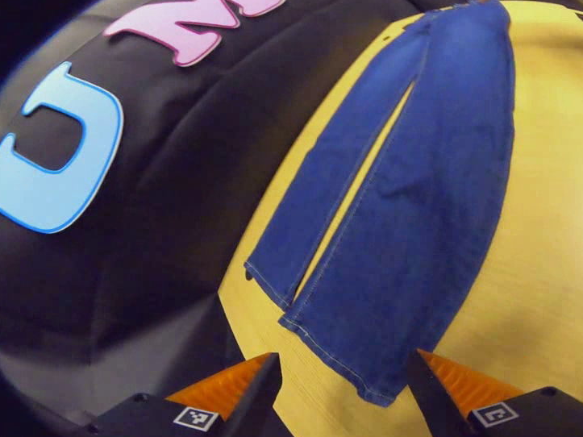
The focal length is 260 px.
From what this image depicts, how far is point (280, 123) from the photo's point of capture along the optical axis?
572mm

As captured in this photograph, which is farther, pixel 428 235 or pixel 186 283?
pixel 186 283

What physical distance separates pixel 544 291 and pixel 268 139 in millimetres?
575

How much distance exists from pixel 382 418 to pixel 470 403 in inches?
5.71

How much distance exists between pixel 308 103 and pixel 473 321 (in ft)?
2.084

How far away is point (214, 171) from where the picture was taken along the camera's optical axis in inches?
19.79

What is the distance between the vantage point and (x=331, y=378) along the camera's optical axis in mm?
212

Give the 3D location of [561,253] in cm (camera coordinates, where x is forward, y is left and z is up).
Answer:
(10.0, -17.9, -2.2)

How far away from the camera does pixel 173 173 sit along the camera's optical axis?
0.446 meters

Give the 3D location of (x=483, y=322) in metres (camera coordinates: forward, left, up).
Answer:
(0.130, -0.132, -0.082)

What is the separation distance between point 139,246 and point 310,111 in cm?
52.8

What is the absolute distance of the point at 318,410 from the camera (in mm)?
200

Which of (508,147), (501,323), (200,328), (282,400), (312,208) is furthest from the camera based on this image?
(200,328)

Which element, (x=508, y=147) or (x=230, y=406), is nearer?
(x=230, y=406)

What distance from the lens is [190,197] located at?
0.483 m

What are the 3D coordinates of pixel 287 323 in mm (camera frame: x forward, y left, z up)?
(302, 10, -150)

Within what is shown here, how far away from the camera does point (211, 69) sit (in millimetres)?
406

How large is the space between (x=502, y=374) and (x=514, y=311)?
0.171 feet

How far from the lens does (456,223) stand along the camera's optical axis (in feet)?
0.597

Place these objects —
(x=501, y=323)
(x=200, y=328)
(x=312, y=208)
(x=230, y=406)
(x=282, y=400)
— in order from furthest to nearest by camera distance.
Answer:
(x=200, y=328)
(x=312, y=208)
(x=282, y=400)
(x=501, y=323)
(x=230, y=406)

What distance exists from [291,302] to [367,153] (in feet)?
0.842

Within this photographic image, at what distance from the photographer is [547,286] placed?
101 mm

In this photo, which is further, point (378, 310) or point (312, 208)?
point (312, 208)
